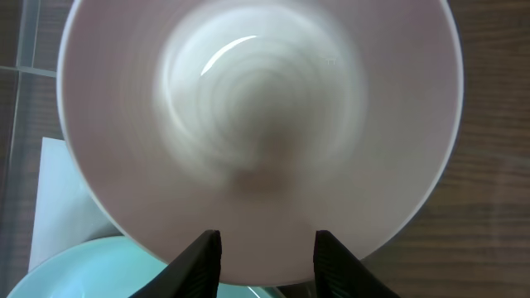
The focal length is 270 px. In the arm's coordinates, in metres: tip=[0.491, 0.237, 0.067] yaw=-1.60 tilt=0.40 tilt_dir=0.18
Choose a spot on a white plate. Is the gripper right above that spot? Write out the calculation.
White plate: pixel (161, 162)
Where the gripper would land: (269, 216)
Error right in the image: about -0.055 m
Error up in the image: about 0.025 m
Image right, in the arm's axes = (cos(yaw), sin(yaw)) = (cos(-1.60), sin(-1.60)) = (-0.029, -1.000)
Image up, in the arm's axes = (-sin(yaw), cos(yaw)) = (1.000, -0.029)
Move = error right * image right + error up * image up = -0.055 * (-0.029, -1.000) + 0.025 * (1.000, -0.029) = (0.027, 0.054) m
New position = tip + move = (0.491, 0.237) + (0.027, 0.054) = (0.518, 0.291) m
Length of the move = sqrt(0.027^2 + 0.054^2) = 0.060 m
Lined up (within 0.02 m)? 0.060 >= 0.02, so no
